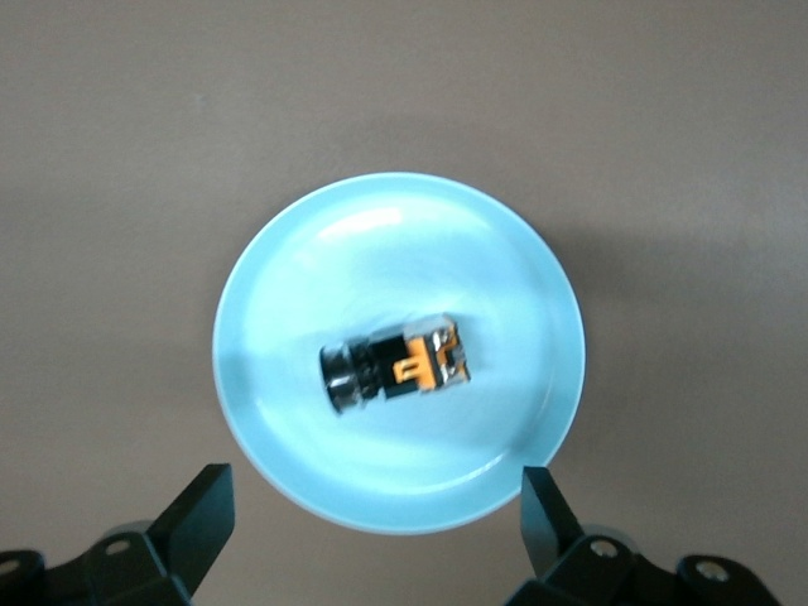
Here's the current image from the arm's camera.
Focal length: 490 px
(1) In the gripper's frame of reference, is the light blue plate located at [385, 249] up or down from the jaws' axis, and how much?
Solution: 8.4 cm up.
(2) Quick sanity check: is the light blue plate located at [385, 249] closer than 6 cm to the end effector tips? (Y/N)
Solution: N.
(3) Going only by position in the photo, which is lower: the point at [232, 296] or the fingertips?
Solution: The fingertips.
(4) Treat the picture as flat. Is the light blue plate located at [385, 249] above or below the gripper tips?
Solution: Above.
